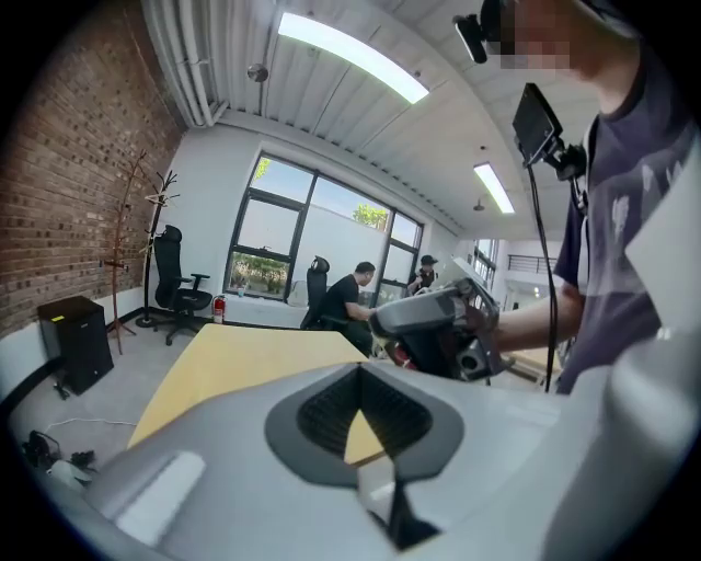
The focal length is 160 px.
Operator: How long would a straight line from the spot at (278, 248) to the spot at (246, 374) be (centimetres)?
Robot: about 218 centimetres
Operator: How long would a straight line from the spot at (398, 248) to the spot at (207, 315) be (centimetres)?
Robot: about 323 centimetres
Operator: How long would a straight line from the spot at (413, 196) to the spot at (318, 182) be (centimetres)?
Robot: about 170 centimetres
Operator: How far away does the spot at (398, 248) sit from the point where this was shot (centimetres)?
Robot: about 315 centimetres
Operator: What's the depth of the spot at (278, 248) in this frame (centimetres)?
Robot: about 224 centimetres
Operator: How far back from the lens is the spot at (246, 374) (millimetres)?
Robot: about 340 millimetres
